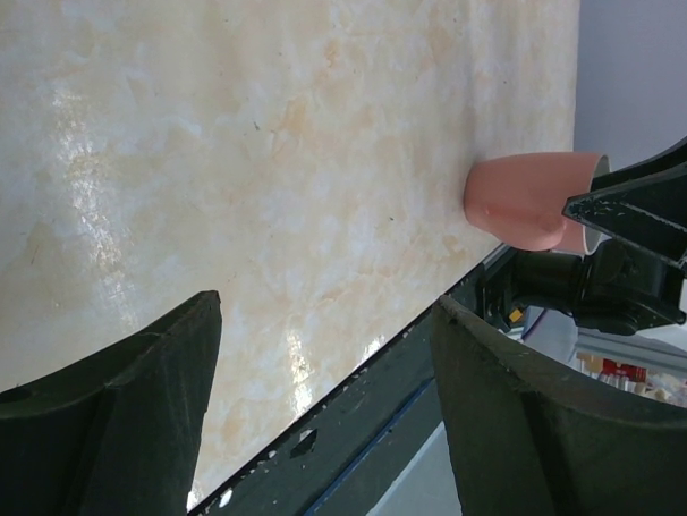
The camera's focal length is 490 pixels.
Teleop check — nudging the hand 500 millimetres forward, would it still be short of the mug? True or false?

False.

What lateral offset do the fingertips have to make up to be aligned with the mug?

I'd say 161 millimetres right.

